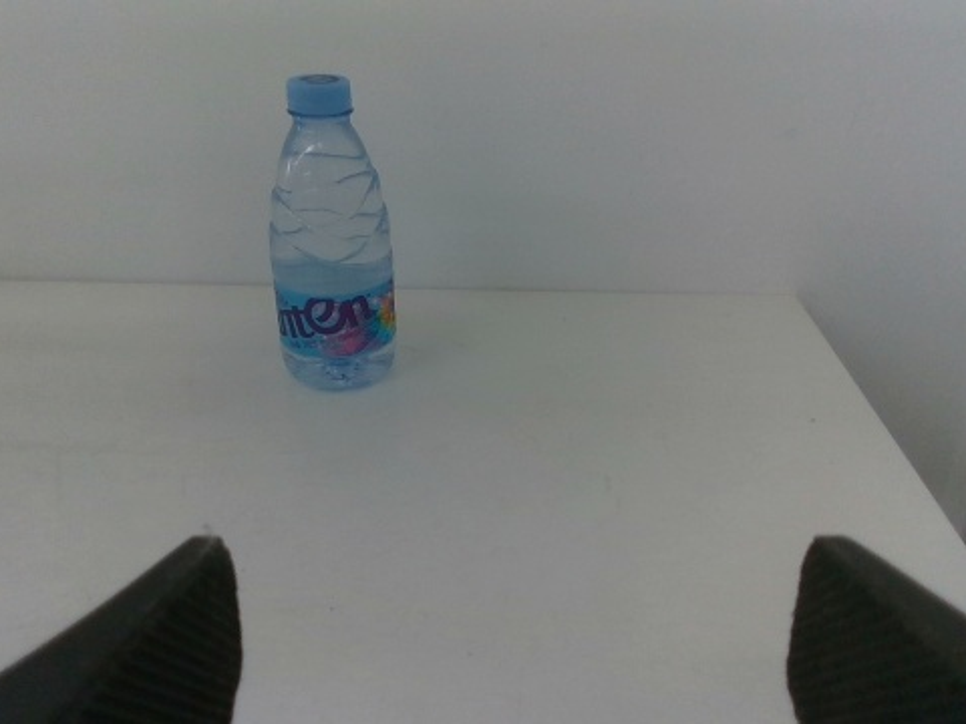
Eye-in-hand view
On screen, must the bottle move down or up to reach the blue cap at (318, 93)?
A. up
B. down
A. up
Based on the image, is the bottle more than 1 in across?
A. Yes
B. No
A. Yes
Keeping the camera still, which direction would the bottle have to move to be centred left-to-right in the image? Select left or right.
A. right
B. left
A. right
